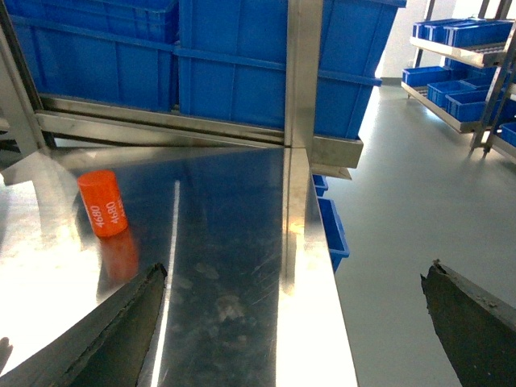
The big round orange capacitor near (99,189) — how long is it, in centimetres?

About 9.3 centimetres.

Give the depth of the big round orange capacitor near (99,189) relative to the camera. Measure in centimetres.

About 42.2 centimetres.

